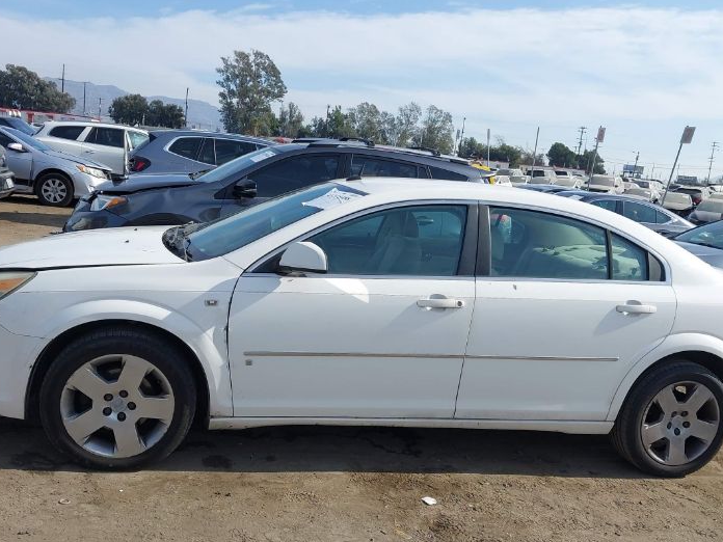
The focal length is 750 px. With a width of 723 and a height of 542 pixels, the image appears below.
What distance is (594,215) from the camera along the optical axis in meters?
4.44

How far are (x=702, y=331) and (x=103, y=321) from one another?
3.31 meters

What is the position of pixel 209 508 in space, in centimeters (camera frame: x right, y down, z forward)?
(-74, 116, 362)

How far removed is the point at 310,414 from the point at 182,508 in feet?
2.69

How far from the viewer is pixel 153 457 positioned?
12.8 feet

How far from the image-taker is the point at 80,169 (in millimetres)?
14556

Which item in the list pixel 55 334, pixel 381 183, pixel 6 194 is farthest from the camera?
pixel 6 194

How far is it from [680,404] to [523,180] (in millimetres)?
34660

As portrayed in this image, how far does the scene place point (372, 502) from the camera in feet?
12.6

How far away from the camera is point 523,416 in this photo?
167 inches

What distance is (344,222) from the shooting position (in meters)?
4.11

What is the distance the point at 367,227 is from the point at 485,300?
76 centimetres

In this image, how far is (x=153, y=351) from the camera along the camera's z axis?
3.76 m

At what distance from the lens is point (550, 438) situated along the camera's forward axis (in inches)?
196

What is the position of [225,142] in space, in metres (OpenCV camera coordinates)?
(-2.26, -2.14, 12.54)

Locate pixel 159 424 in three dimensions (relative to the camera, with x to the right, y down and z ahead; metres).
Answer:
(-1.06, 0.80, 3.89)

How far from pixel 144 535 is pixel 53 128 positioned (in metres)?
15.8

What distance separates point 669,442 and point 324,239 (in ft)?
7.76

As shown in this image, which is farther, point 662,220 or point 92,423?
point 662,220

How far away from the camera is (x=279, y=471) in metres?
4.09

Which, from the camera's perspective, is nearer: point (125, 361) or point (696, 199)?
point (125, 361)

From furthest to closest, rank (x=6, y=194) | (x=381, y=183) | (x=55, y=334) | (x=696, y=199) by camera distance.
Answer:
(x=696, y=199) → (x=6, y=194) → (x=381, y=183) → (x=55, y=334)

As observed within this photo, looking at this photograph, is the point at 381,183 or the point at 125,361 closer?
the point at 125,361
